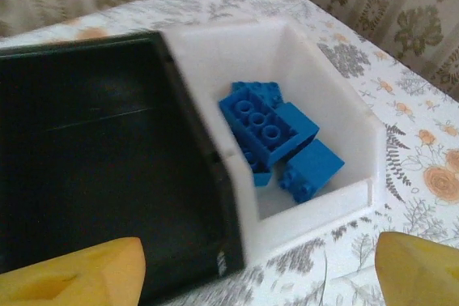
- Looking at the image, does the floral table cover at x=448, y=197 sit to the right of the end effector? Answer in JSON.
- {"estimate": true}
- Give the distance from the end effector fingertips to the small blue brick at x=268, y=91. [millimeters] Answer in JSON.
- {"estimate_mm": 228}
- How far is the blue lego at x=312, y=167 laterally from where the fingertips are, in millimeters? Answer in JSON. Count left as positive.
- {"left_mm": -44}
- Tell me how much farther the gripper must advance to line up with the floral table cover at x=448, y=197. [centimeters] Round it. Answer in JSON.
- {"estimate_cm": 17}
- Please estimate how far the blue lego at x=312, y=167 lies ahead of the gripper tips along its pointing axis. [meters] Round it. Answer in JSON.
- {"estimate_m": 0.14}
